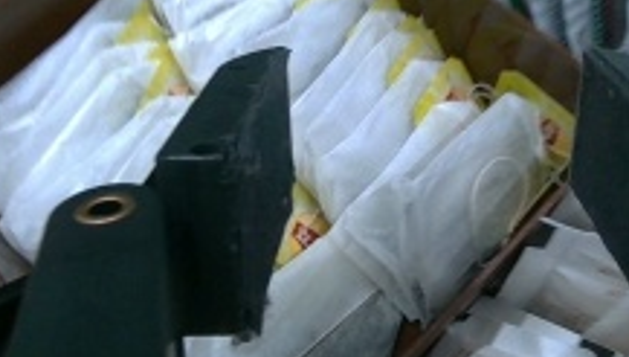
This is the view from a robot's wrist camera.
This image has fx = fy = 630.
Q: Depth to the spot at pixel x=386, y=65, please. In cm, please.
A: About 16.8 cm.
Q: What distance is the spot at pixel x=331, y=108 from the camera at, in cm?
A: Around 16.3 cm.
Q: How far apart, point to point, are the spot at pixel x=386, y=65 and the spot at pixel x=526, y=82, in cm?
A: Roughly 3.8 cm.
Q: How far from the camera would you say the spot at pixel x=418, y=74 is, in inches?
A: I'd say 6.7 in.
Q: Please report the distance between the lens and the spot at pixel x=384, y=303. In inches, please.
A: It's 5.9 in away.
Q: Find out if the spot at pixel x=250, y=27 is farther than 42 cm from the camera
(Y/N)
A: N
